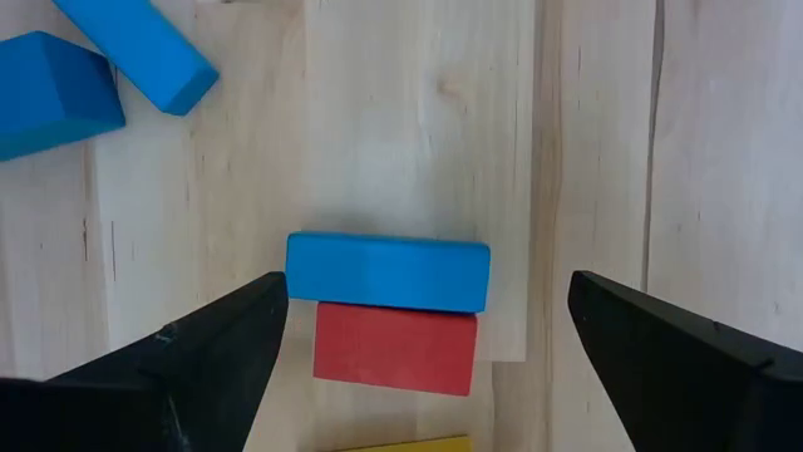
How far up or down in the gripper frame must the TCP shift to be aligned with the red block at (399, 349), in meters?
down 0.042 metres

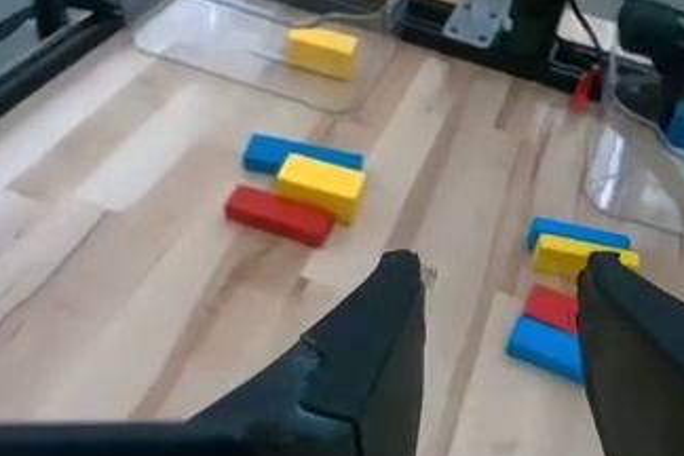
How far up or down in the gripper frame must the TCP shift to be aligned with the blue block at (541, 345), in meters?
down 0.209 metres

